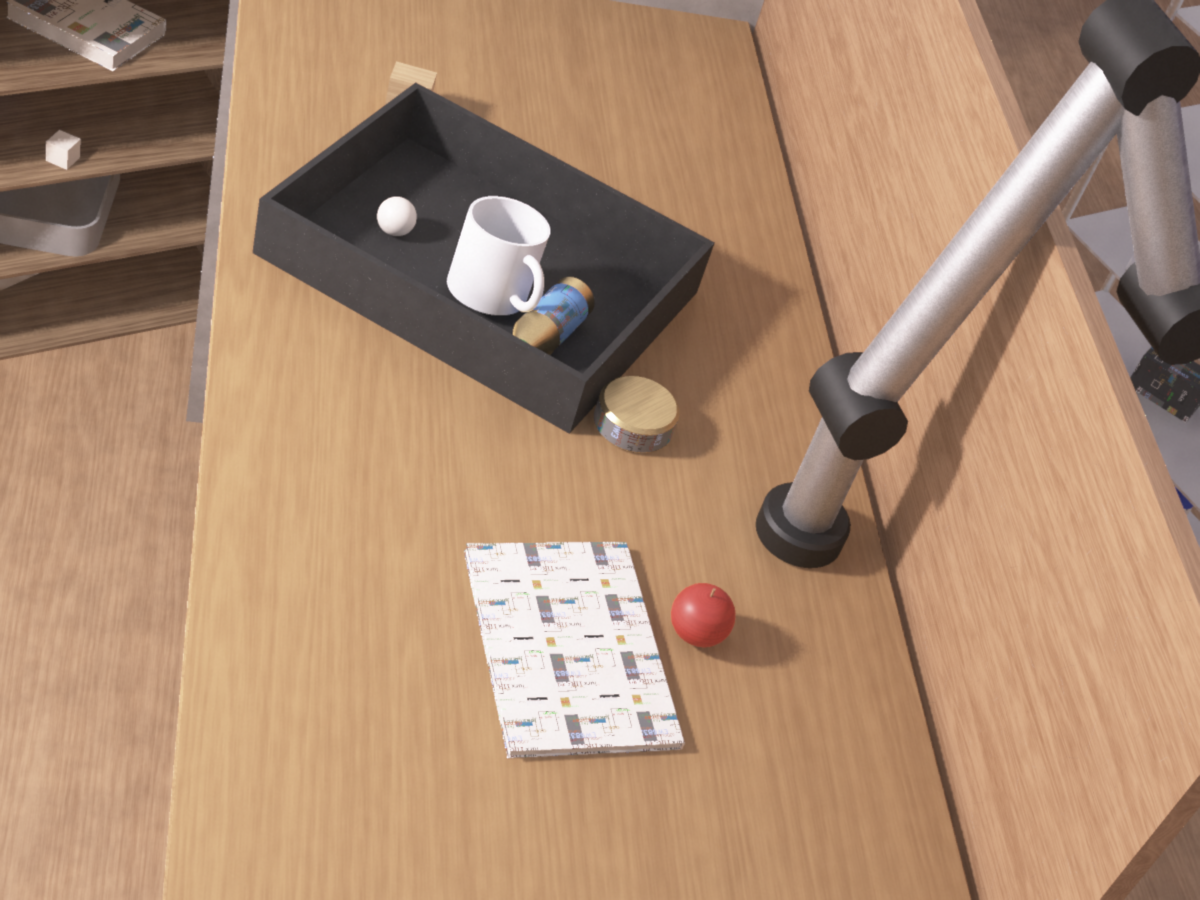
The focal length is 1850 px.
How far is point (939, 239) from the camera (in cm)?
184.7
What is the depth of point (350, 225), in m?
2.04
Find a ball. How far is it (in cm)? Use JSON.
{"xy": [396, 216], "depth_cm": 201.3}
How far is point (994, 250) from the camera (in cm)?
159.4
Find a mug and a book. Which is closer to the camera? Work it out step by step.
Mug: at (496, 262), depth ≈ 192.2 cm
Book: at (570, 649), depth ≈ 168.3 cm
Compare the depths: 168.3 < 192.2
Closer to the camera: book
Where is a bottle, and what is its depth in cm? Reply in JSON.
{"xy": [556, 315], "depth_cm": 193.9}
